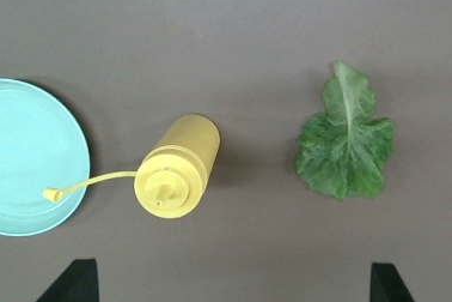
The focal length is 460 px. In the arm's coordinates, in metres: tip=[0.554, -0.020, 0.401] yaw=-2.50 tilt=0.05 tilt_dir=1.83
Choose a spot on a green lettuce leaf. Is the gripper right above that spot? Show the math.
Green lettuce leaf: pixel (347, 146)
Where the gripper would land: (264, 97)
Offset right in the image ≈ 0.099 m
Offset up in the image ≈ -0.058 m
Image right, in the arm's axes = (cos(yaw), sin(yaw)) = (cos(-2.50), sin(-2.50)) = (-0.801, -0.598)
Image up, in the arm's axes = (-sin(yaw), cos(yaw)) = (0.598, -0.801)
Move = offset right · image right + offset up · image up = 0.099 · (-0.801, -0.598) + (-0.058) · (0.598, -0.801) = (-0.114, -0.013) m
Target = tip + move = (0.554, -0.020) + (-0.114, -0.013) = (0.440, -0.033) m
Length of the move = √((-0.114)² + (-0.013)²) = 0.115 m
Lined up (within 0.02 m)? 0.115 ≥ 0.02, so no
